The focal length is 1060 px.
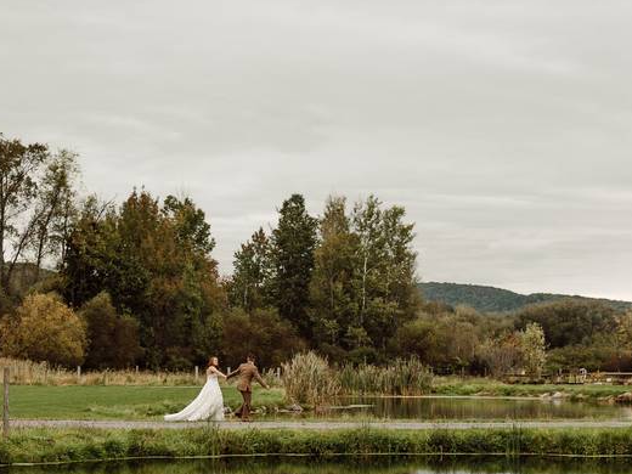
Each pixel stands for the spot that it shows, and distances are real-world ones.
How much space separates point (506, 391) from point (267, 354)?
20.3 meters

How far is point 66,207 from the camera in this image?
6674cm

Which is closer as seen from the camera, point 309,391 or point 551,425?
point 551,425

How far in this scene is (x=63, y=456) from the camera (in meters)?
21.0

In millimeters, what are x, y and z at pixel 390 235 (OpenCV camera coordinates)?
(5358, -127, 75650)

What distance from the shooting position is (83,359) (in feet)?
188

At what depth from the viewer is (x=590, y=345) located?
7790 cm

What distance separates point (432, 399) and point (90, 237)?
2847cm

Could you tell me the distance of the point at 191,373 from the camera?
58241 mm

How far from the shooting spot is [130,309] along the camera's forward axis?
64.7 m

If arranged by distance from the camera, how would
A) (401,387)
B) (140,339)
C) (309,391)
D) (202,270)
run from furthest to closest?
(202,270) > (140,339) > (401,387) > (309,391)

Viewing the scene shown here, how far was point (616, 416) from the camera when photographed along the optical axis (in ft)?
100

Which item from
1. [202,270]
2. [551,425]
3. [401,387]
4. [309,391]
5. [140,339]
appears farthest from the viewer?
[202,270]

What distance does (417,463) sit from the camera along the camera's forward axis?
21.1 m

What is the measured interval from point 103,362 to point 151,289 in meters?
6.44

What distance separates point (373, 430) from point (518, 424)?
3780mm

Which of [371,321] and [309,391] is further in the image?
[371,321]

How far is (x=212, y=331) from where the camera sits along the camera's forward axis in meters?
67.6

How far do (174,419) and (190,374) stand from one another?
2675 cm

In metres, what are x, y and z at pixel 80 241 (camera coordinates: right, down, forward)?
(-13.87, 0.22, 64.50)

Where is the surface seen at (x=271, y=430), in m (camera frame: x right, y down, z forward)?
(-0.91, 4.07, 22.65)

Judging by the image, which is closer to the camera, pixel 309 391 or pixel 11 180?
pixel 309 391

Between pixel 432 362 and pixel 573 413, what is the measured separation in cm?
3730
